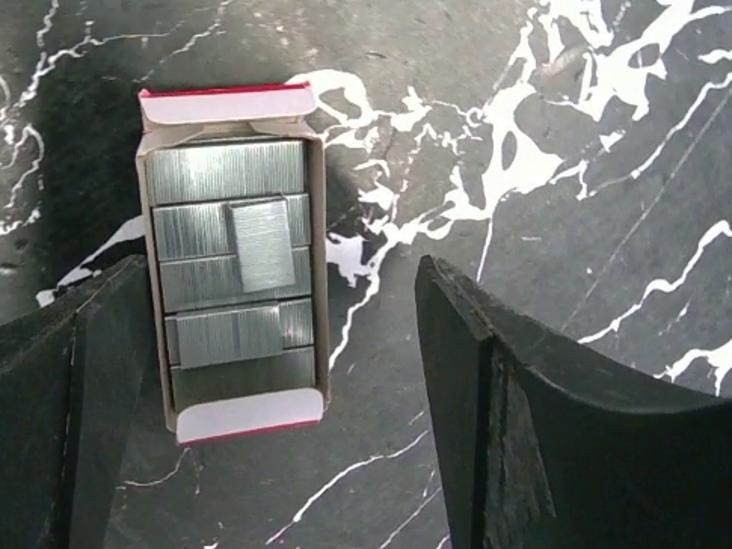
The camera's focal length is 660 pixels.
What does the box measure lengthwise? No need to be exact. 8 cm.
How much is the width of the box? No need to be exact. 4 cm.
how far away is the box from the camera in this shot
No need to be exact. 14 cm.
